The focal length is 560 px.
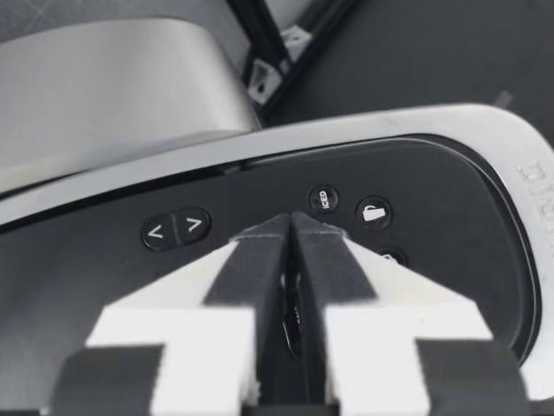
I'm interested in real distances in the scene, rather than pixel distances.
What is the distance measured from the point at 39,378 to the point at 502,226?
14.0cm

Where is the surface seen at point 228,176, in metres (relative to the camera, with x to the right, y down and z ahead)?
(-0.014, -0.009, 0.168)

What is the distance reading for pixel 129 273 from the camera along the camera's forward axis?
0.165 meters

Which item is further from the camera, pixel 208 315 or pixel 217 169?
pixel 217 169

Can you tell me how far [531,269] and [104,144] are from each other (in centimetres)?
13.7

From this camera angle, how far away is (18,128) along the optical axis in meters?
0.188

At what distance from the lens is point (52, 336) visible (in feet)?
0.537

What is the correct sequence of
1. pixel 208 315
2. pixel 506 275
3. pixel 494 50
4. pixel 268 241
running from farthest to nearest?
1. pixel 494 50
2. pixel 506 275
3. pixel 268 241
4. pixel 208 315

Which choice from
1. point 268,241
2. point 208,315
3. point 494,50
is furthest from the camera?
point 494,50

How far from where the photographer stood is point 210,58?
20.8 centimetres

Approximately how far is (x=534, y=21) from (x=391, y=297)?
457 mm

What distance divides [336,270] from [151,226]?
94 millimetres

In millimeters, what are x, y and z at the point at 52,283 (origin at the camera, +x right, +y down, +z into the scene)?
(-66, 22, 167)

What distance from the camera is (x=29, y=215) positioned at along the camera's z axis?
0.174 metres

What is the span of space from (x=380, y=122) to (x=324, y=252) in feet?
0.281

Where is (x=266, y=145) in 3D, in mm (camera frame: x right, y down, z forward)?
(-3, -19, 170)

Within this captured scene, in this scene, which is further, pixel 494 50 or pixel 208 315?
pixel 494 50

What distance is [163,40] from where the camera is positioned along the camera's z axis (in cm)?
20.3

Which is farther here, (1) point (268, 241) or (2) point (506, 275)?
(2) point (506, 275)

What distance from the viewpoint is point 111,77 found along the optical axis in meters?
0.193

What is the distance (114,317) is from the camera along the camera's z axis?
6.7 centimetres

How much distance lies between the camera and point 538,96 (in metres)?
0.441

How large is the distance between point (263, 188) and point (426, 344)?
108 mm
